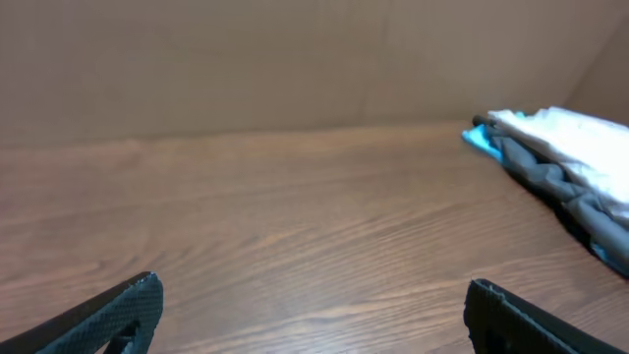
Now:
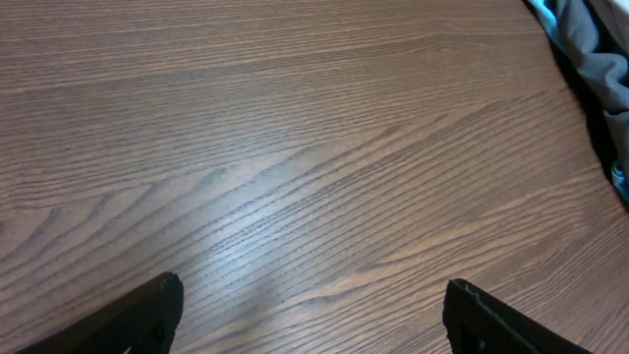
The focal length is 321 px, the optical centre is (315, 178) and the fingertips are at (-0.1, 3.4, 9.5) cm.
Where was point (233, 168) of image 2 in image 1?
[263, 236]
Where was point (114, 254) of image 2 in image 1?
[188, 277]
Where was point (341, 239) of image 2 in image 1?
[336, 281]
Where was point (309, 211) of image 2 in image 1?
[312, 263]
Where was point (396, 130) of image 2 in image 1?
[377, 219]
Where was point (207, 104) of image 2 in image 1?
[251, 206]
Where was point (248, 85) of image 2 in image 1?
[276, 197]
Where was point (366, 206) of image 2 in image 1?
[355, 262]
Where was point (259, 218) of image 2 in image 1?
[278, 265]
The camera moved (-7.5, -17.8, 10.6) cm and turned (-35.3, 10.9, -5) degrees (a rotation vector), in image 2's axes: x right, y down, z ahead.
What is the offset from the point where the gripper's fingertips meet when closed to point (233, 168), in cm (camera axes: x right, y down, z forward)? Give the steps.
Same point in image 1: (263, 236)
Lens distortion: small
Corrected for the turn = (263, 236) rotated by (35.3, -10.9, 5) degrees = (191, 16)
Parallax in y = 16 - 168 = -152 px
Pixels from centre = 16 - 178 = -162 px
Depth = (focal length × move down - pixels from centre × move ahead) / parallax = (321 × (-17.8) - (-162) × 10.6) / (-152) = (-5713.8 - (-1717.2)) / (-152) = -3996.6 / (-152) = 26.3 cm
Right of the camera = (x - centre x) × depth / focal length = (233 - 315) × 26.3 / 321 = -6.7 cm
Down from the camera = (y - centre y) × depth / focal length = (168 - 178) × 26.3 / 321 = -0.8 cm
Offset = (right, down, depth) - fingertips = (-6.7, -0.8, 26.3) - (-0.1, 3.4, 9.5) = (-6.6, -4.2, 16.8) cm
Between the fingers? no
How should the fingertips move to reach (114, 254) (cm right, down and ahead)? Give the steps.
Same point in image 1: (188, 277)
Lens distortion: small
Corrected for the turn = (188, 277) rotated by (35.3, -10.9, 5) degrees = (106, 56)
Parallax in y = 56 - 254 = -198 px
Pixels from centre = 56 - 178 = -122 px
Depth = (focal length × move down - pixels from centre × move ahead) / parallax = (321 × (-17.8) - (-122) × 10.6) / (-198) = (-5713.8 - (-1293.2)) / (-198) = -4420.6 / (-198) = 22.3 cm
Right of the camera ≈ -14.2 cm
Down from the camera ≈ 5.3 cm
Offset = (right, down, depth) - fingertips = (-14.2, 5.3, 22.3) - (-0.1, 3.4, 9.5) = (-14.1, 1.9, 12.8) cm
Between the fingers? no
